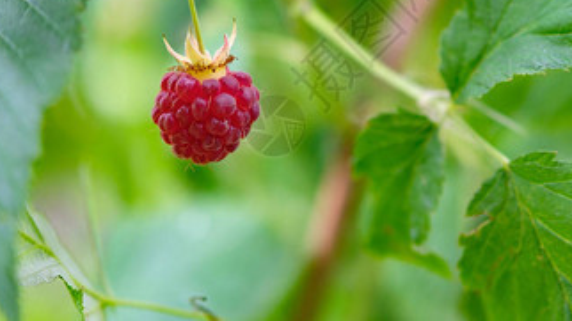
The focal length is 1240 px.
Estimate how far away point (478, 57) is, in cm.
20.8
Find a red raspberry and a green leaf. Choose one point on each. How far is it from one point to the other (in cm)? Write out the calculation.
Red raspberry: pixel (205, 103), depth ≈ 20.1 cm
Green leaf: pixel (540, 7), depth ≈ 20.3 cm
Difference across the image ≈ 5.7 cm
Depth difference = 20.3 - 20.1 = 0.2 cm
Total distance = sqrt(difference across the image^2 + depth difference^2) = sqrt(5.7^2 + 0.2^2) = 5.7 cm
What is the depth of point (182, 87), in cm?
20.4
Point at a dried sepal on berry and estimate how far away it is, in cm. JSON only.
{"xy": [203, 57], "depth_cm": 20.6}
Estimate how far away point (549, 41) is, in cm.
19.8
